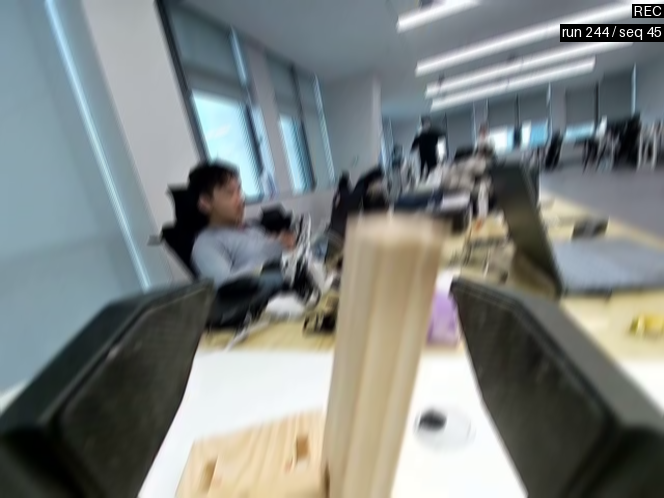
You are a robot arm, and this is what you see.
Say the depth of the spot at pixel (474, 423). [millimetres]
Approx. 308 millimeters
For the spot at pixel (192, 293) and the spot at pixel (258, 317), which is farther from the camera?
The spot at pixel (258, 317)
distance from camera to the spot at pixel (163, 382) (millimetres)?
Approx. 74 millimeters
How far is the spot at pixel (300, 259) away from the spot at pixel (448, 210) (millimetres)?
Approx. 708 millimeters
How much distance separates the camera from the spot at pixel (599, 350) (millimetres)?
Approx. 59 millimeters
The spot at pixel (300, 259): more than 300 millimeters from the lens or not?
Yes
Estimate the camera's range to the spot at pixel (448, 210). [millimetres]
Approx. 1173 millimeters
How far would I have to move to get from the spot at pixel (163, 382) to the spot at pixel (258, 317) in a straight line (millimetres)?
Approx. 635 millimeters
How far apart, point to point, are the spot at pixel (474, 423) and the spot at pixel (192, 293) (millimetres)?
Approx. 319 millimeters
